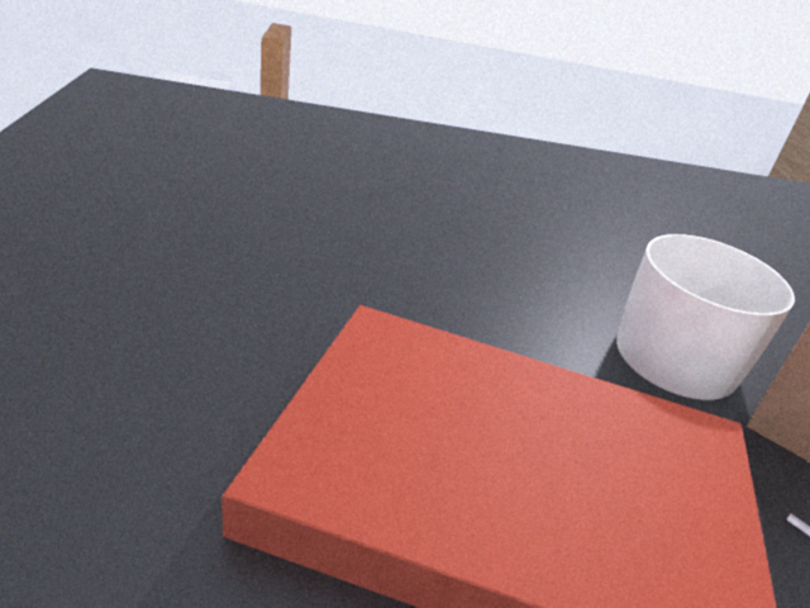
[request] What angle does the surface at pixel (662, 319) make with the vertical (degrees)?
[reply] approx. 2 deg
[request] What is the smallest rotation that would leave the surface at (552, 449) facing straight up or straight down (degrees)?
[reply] approx. 0 deg
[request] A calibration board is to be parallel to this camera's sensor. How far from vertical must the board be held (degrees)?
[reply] approx. 34 deg
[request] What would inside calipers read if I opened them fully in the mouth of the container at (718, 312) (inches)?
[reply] approx. 4 inches
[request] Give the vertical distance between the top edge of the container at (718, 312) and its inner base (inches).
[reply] approx. 3 inches
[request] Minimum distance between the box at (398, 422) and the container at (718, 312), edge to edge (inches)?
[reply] approx. 2 inches
